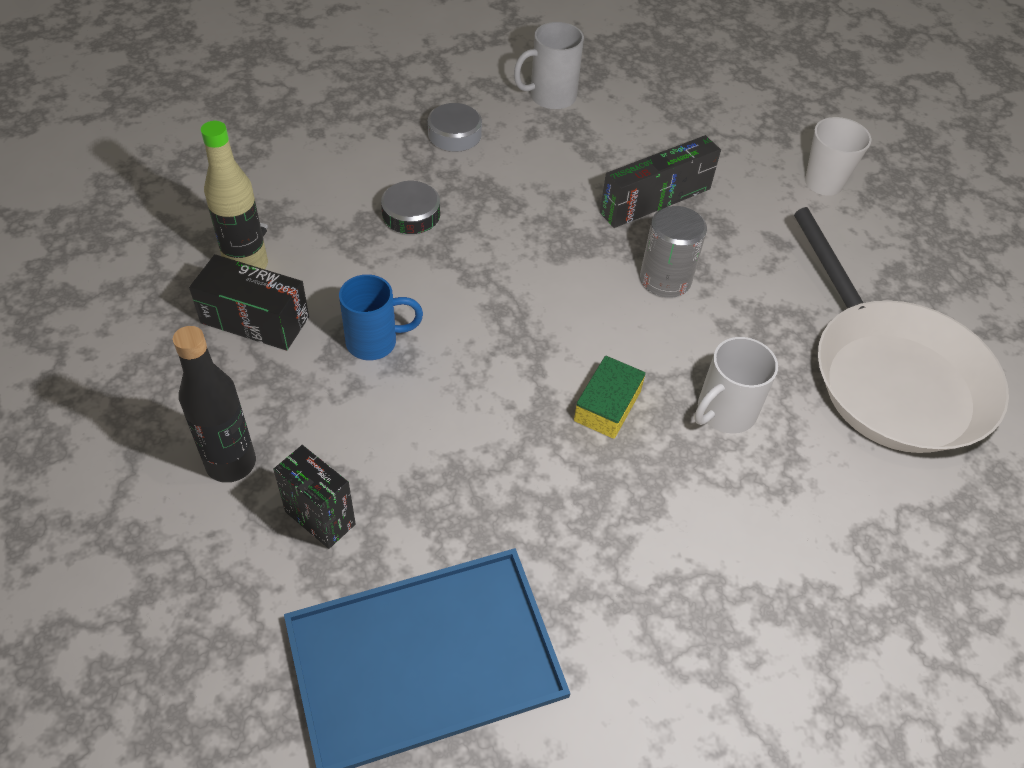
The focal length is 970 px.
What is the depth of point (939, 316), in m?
1.296
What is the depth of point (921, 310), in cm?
130.2
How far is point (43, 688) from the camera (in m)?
0.983
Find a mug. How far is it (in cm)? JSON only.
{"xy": [375, 325], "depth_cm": 120.7}
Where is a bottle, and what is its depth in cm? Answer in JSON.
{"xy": [212, 410], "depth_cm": 102.8}
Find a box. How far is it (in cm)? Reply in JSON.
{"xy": [659, 181], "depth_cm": 140.5}
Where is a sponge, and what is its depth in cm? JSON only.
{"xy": [609, 396], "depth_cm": 119.1}
